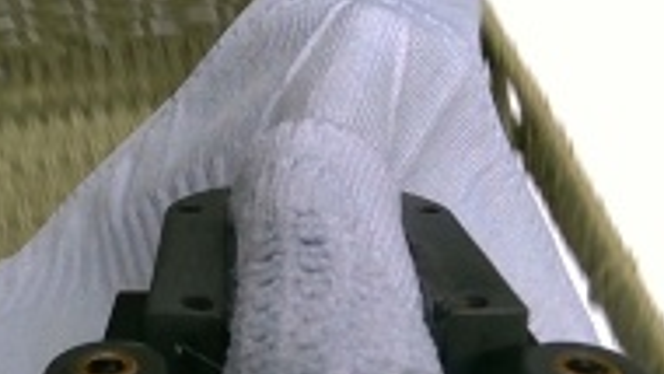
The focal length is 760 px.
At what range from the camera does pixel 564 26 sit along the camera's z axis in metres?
0.43

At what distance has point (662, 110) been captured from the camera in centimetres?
41.6

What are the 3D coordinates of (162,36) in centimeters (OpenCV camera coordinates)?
(-8.1, -7.1, 35.8)

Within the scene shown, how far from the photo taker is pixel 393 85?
163 millimetres

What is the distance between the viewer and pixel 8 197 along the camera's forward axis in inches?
11.75

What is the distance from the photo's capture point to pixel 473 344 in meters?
0.09

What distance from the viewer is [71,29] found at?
0.34 meters

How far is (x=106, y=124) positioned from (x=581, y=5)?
0.896ft

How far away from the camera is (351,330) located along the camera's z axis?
0.08 meters

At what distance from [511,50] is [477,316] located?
167mm

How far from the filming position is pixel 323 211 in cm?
9.4

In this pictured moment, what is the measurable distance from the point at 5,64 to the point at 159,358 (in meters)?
0.30

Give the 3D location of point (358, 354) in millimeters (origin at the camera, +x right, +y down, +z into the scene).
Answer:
(2, 17, 75)

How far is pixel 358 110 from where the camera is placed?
5.71 inches

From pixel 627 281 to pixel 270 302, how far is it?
149 millimetres

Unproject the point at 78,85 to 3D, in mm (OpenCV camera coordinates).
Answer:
(-114, -46, 335)

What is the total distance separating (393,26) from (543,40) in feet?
0.90
